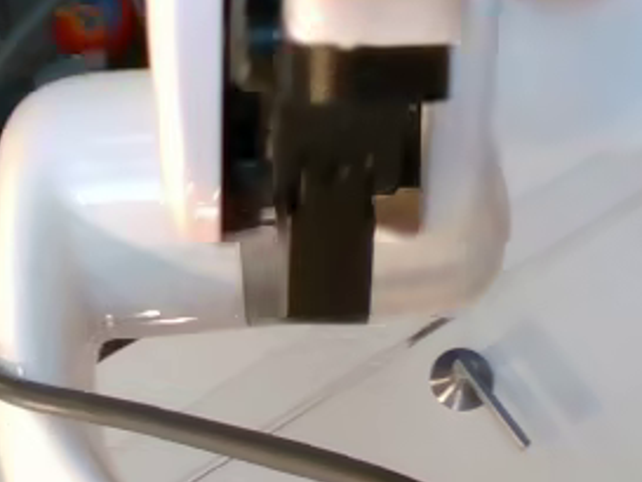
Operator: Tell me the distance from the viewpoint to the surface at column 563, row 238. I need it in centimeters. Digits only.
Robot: 132.8
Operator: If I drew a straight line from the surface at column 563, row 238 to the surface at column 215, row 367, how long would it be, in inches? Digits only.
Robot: 13.4
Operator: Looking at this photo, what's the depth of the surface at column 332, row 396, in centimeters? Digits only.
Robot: 131.6
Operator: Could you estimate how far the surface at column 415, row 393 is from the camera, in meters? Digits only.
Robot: 1.306
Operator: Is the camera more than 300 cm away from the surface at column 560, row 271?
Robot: No.
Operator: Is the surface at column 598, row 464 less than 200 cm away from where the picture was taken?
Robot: Yes.
